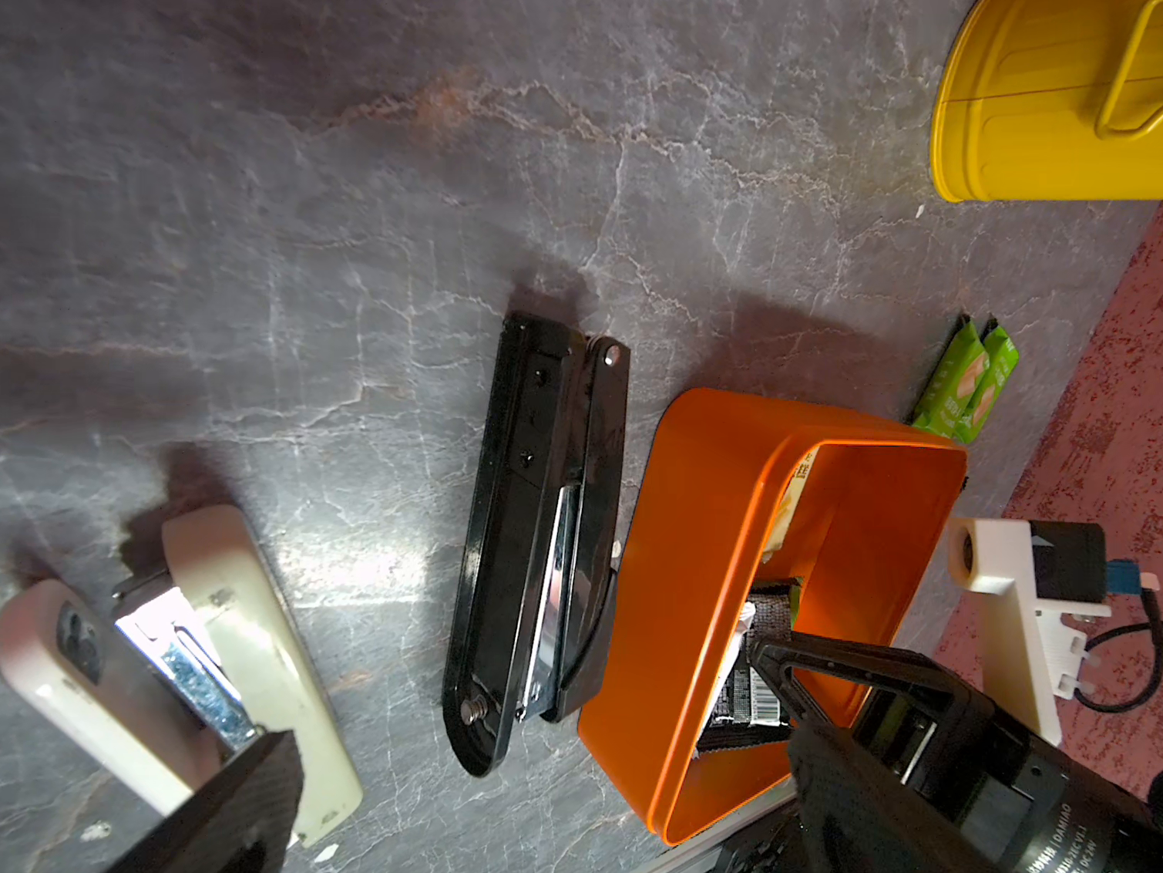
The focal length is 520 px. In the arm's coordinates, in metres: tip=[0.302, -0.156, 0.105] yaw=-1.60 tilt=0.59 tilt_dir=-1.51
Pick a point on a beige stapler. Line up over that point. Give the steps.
Beige stapler: pixel (214, 641)
Going straight down, the gripper lands at: (385, 523)
Gap right in the image ≈ -0.049 m
Gap up in the image ≈ 0.001 m
Image right, in the arm's axes = (cos(yaw), sin(yaw)) = (cos(-1.60), sin(-1.60)) = (-0.029, -1.000)
Image up, in the arm's axes = (-sin(yaw), cos(yaw)) = (1.000, -0.029)
Move = gap right * image right + gap up * image up = -0.049 * (-0.029, -1.000) + 0.001 * (1.000, -0.029) = (0.002, 0.049) m
New position = tip + move = (0.302, -0.156) + (0.002, 0.049) = (0.304, -0.107) m
Distance to move = sqrt(0.002^2 + 0.049^2) = 0.049 m
Lined up already (within 0.02 m)? 0.049 >= 0.02, so no
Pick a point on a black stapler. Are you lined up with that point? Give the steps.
Black stapler: pixel (542, 545)
Going straight down, the gripper lands at: (385, 523)
Gap right in the image ≈ 0.042 m
Gap up in the image ≈ -0.009 m
Image right, in the arm's axes = (cos(yaw), sin(yaw)) = (cos(-1.60), sin(-1.60)) = (-0.029, -1.000)
Image up, in the arm's axes = (-sin(yaw), cos(yaw)) = (1.000, -0.029)
Move = gap right * image right + gap up * image up = 0.042 * (-0.029, -1.000) + (-0.009) * (1.000, -0.029) = (-0.010, -0.042) m
New position = tip + move = (0.302, -0.156) + (-0.010, -0.042) = (0.292, -0.198) m
Distance to move = sqrt((-0.010)^2 + (-0.042)^2) = 0.043 m
Lined up (within 0.02 m)? 0.043 >= 0.02, so no
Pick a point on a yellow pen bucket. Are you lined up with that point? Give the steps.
Yellow pen bucket: pixel (1094, 103)
Going straight down, the gripper lands at: (385, 523)
Gap right in the image ≈ 0.284 m
Gap up in the image ≈ 0.120 m
Image right, in the arm's axes = (cos(yaw), sin(yaw)) = (cos(-1.60), sin(-1.60)) = (-0.029, -1.000)
Image up, in the arm's axes = (-sin(yaw), cos(yaw)) = (1.000, -0.029)
Move = gap right * image right + gap up * image up = 0.284 * (-0.029, -1.000) + 0.120 * (1.000, -0.029) = (0.112, -0.287) m
New position = tip + move = (0.302, -0.156) + (0.112, -0.287) = (0.414, -0.443) m
Distance to move = sqrt(0.112^2 + (-0.287)^2) = 0.308 m
Lined up (within 0.02 m)? 0.308 >= 0.02, so no
